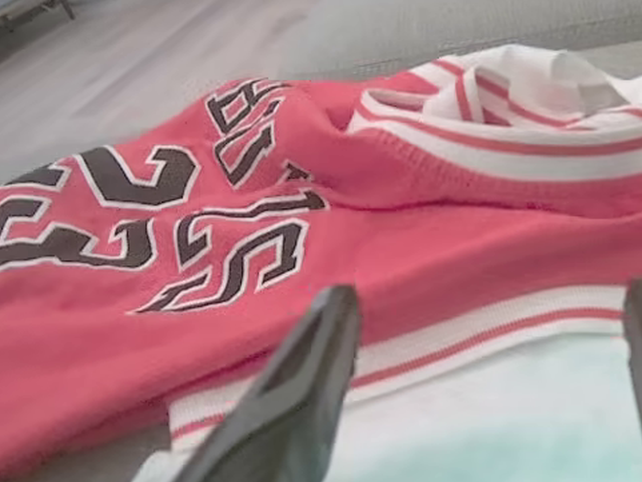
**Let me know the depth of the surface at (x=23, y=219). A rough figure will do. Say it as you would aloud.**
thirty centimetres

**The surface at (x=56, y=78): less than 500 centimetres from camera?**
yes

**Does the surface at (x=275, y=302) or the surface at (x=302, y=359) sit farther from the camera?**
the surface at (x=275, y=302)

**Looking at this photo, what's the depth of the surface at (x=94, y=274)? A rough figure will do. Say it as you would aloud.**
twenty-seven centimetres

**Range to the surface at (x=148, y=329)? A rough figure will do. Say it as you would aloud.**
twenty-three centimetres

